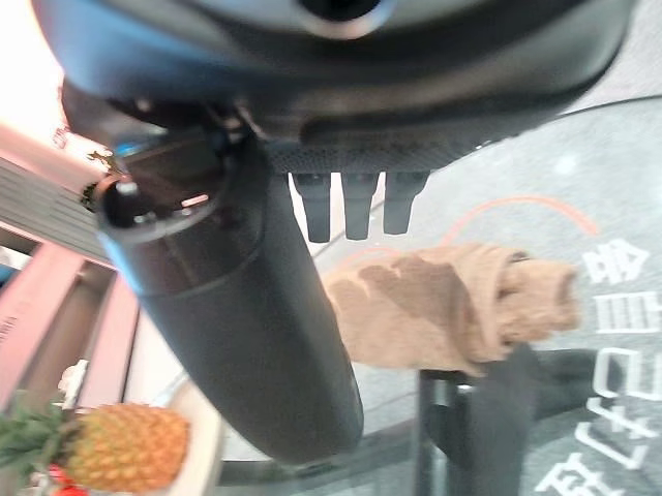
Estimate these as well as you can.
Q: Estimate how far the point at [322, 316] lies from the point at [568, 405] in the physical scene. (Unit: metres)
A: 0.156
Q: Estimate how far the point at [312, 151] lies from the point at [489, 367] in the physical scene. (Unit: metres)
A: 0.187
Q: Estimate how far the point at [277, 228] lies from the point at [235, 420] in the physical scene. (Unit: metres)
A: 0.055
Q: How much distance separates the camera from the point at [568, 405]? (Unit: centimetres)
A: 15.7
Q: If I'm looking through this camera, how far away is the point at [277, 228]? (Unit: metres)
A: 0.066
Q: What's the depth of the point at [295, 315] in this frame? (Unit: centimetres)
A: 7.4
